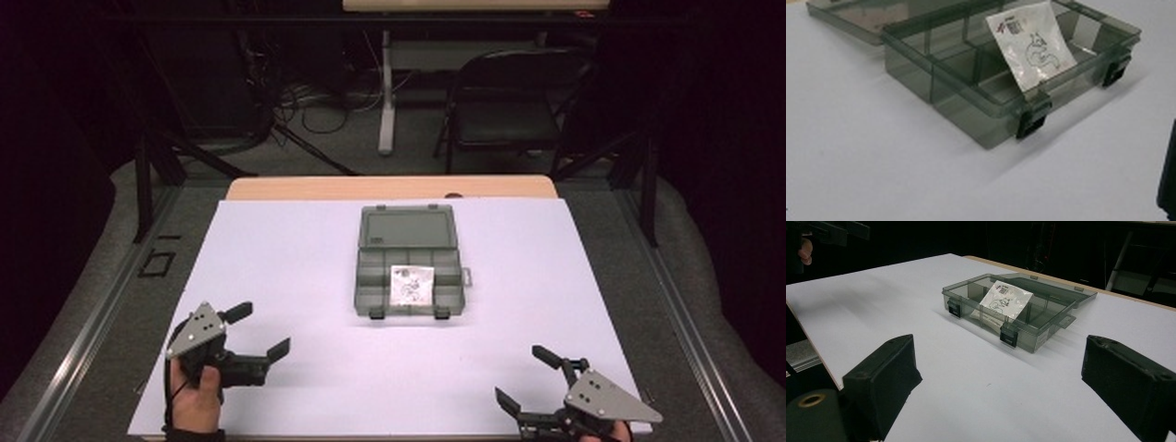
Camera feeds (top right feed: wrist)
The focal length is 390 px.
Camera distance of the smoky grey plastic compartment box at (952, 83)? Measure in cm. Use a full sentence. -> The z-distance from the camera to the smoky grey plastic compartment box at (952, 83) is 27.1 cm.
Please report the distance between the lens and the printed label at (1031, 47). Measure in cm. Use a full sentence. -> The estimated depth of the printed label at (1031, 47) from the camera is 33.6 cm.
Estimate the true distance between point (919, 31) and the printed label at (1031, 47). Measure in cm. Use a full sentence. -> Measured in 3D, the distance from point (919, 31) to the printed label at (1031, 47) is 9.8 cm.
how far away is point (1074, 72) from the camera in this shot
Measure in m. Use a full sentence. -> The estimated depth of point (1074, 72) from the camera is 0.305 m.
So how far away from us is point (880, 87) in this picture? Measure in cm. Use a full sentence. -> Point (880, 87) appears at a camera distance of 31.8 cm.
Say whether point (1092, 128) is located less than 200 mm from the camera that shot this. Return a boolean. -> False
